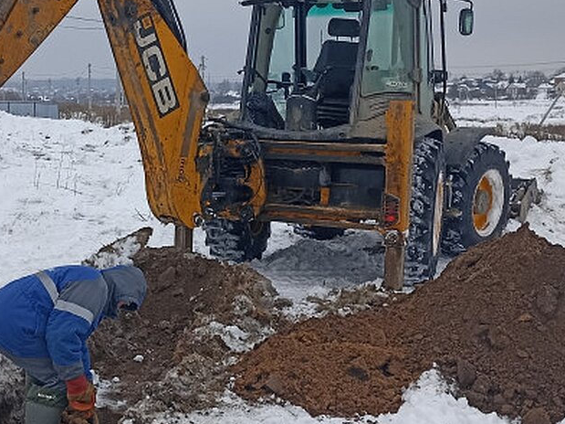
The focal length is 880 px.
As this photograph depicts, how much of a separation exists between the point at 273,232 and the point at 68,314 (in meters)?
6.11

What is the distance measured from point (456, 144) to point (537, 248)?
9.04ft

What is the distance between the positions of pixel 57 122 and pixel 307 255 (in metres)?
13.6

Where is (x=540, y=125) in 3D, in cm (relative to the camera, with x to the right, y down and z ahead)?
(795, -266, 2688)

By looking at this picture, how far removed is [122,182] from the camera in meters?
13.2

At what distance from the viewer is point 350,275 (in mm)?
8811

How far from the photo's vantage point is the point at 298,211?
26.2 feet

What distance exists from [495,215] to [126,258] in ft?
14.4

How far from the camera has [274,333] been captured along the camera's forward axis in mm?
6528

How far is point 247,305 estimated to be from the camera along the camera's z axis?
22.0 ft

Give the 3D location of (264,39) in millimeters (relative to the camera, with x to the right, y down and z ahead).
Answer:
(-179, -1695, 8653)

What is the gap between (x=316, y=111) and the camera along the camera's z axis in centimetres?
828

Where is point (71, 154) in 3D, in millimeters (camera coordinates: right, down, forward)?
(-3859, -1044, 16104)

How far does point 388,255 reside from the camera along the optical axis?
7.65 metres

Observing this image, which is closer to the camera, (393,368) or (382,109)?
(393,368)

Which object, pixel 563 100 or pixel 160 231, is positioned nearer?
pixel 160 231

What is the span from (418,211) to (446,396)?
8.70ft

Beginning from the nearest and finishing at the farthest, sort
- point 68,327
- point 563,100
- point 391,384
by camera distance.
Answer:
point 68,327, point 391,384, point 563,100

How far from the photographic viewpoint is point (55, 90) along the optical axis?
78455mm

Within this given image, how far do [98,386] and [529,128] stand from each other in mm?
23048

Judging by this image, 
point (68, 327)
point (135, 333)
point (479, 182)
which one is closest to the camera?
point (68, 327)

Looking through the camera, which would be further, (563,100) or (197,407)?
(563,100)

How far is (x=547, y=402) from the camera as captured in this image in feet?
17.1
